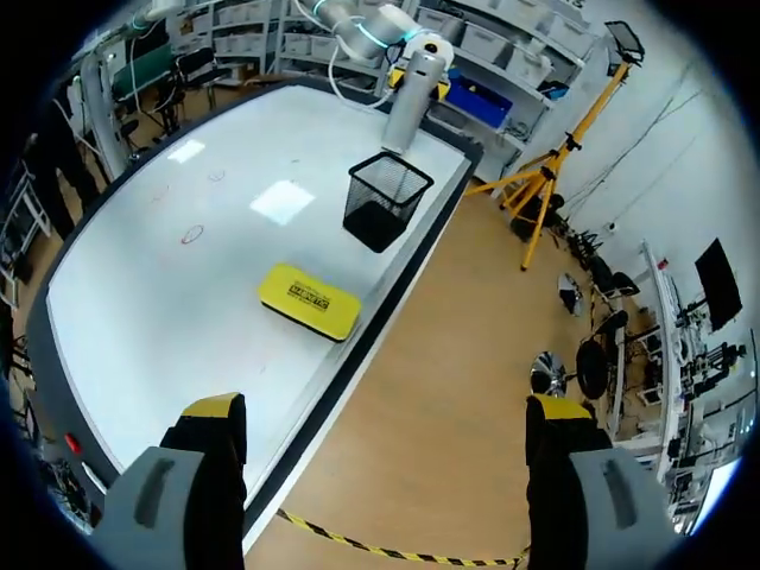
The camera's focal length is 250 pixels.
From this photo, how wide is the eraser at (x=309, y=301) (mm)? 53 mm.
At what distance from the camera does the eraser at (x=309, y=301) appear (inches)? 10.0 in.
